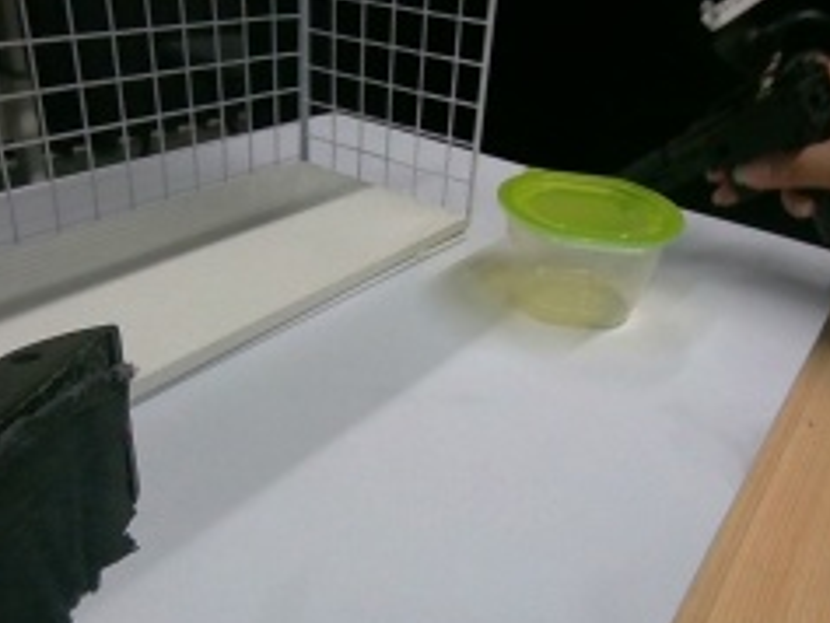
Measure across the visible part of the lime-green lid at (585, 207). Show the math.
True size ≈ 10.1 cm
Endpoints: (498, 198), (679, 218)
Size in pixels = √((679 - 498)² + (218 - 198)²) = 182 px
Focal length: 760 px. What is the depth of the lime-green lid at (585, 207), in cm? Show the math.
Depth = focal length × true size / size in pixels = 760 × 10.1 / 182 = 42.2 cm
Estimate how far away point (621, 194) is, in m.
0.448
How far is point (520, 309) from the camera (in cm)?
44.2
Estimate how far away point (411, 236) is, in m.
0.486
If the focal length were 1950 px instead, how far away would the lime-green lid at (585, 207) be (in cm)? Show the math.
Depth = focal length × true size / size in pixels = 1950 × 10.1 / 182 = 108.2 cm
